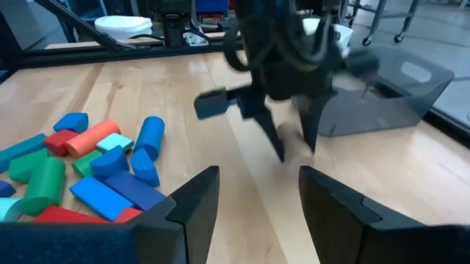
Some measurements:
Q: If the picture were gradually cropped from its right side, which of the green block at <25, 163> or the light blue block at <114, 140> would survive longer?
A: The green block
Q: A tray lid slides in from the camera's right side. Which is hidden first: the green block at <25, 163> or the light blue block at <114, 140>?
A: The light blue block
